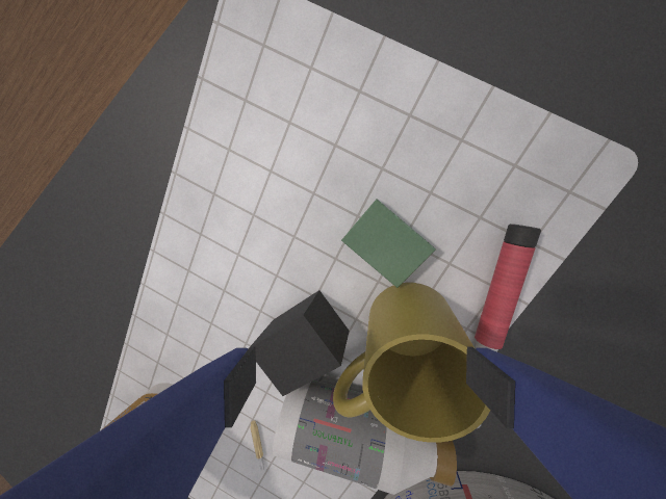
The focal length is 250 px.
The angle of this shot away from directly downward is 16°.
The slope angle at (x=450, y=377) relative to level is 90°.
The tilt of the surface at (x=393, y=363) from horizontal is 90°.
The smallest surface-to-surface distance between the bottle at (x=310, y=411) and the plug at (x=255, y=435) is 49 mm.
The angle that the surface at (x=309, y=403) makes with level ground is 68°.
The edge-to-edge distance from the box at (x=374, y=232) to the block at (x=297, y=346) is 49 mm.
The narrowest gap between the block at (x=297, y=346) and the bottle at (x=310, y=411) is 4 mm.
